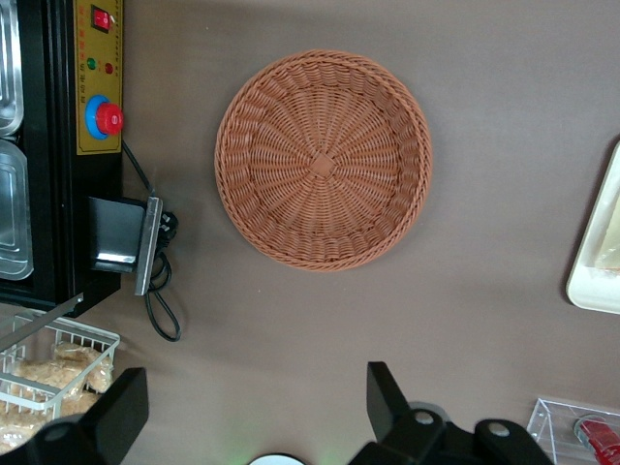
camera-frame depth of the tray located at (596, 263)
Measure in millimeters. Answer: 554 mm.
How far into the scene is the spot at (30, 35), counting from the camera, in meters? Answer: 0.424 m.
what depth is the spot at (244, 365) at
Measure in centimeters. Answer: 66.5 cm.
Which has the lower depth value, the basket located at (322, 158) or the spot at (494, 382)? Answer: The basket located at (322, 158).
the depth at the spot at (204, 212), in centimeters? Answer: 59.8 cm.
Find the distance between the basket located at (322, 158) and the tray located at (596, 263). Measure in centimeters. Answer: 43.5 cm.
